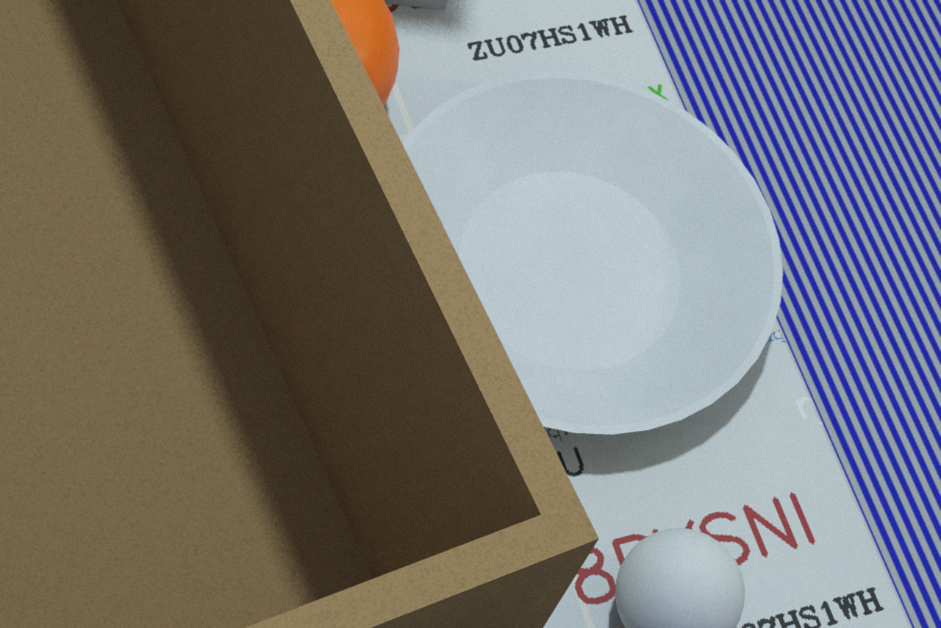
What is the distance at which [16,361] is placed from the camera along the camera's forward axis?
0.58 meters

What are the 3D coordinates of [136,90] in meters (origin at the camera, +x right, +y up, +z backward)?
(-0.117, 0.078, -0.635)

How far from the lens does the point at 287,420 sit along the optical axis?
586 mm

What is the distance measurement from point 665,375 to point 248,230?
0.481 ft

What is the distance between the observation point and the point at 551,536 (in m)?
0.40

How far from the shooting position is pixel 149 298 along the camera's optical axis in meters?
0.60

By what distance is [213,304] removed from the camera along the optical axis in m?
0.60

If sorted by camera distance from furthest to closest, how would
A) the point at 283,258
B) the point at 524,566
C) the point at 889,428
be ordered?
1. the point at 889,428
2. the point at 283,258
3. the point at 524,566

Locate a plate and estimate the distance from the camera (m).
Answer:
[603,245], 0.635 m

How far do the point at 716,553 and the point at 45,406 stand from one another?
0.21m

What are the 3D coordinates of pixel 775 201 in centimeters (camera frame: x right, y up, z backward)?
(30.4, 11.2, -181.1)

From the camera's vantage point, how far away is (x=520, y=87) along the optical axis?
0.64 m

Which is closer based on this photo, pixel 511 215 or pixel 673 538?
pixel 673 538

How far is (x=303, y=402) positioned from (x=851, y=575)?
0.19 metres

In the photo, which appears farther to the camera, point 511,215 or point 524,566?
point 511,215

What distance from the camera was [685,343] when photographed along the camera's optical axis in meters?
0.62

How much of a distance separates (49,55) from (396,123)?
12.4 centimetres

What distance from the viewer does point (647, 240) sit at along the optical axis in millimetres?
639
